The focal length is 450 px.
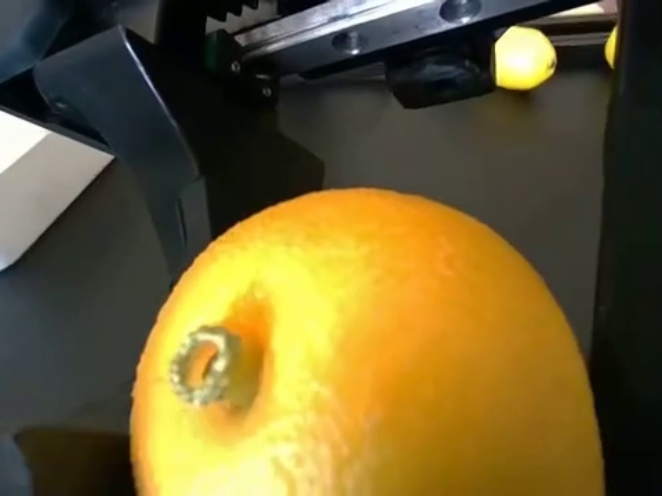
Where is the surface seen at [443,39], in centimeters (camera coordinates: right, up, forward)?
(2.0, 3.7, 7.8)

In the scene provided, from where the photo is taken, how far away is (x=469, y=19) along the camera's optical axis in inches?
2.96

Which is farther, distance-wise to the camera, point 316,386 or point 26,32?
point 26,32

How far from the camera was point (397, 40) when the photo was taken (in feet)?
0.26

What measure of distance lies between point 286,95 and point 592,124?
0.26 metres

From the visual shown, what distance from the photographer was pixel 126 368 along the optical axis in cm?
23.4

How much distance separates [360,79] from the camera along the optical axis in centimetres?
42.7

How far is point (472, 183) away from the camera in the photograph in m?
0.31

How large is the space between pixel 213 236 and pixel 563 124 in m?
0.37

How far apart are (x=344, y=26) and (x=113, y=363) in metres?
0.22

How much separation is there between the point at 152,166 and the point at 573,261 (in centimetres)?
25.8

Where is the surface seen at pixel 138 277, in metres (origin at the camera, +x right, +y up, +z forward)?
(-0.119, -0.018, 0.277)

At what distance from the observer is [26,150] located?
0.28m

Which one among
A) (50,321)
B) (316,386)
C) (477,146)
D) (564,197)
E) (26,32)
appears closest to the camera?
(316,386)

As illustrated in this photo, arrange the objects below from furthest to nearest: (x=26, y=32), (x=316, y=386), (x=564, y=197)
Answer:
1. (x=564, y=197)
2. (x=26, y=32)
3. (x=316, y=386)

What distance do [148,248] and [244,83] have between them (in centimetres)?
24.0

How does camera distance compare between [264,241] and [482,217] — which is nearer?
[264,241]

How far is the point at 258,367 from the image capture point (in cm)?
4.9

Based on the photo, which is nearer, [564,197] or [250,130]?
[250,130]

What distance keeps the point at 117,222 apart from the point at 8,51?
25.9cm

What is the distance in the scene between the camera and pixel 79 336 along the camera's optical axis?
0.25 m

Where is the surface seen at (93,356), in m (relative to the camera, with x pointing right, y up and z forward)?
(-0.129, -0.059, 0.239)

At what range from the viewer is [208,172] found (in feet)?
0.21
